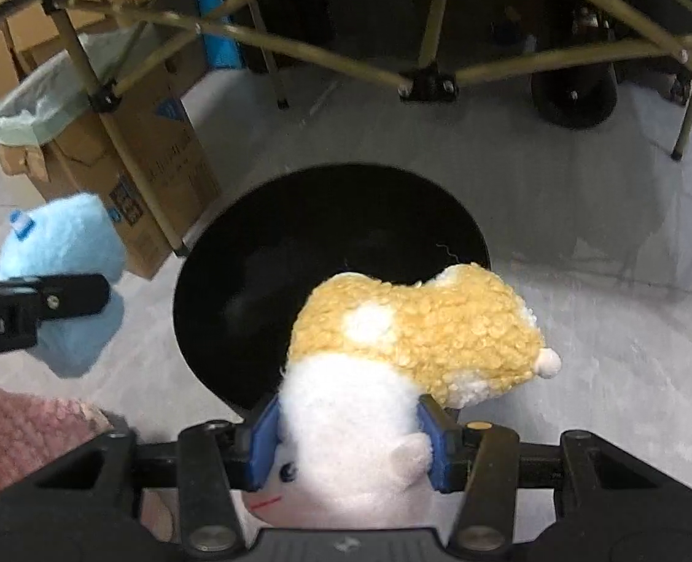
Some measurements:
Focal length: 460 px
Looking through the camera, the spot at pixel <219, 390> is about 11 inches away.
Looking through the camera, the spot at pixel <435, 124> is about 33 inches away.
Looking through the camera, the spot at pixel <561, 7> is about 33 inches away.
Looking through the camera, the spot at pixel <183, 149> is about 27 inches away.
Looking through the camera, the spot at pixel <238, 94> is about 41 inches away.
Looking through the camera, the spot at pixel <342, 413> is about 5 inches away.
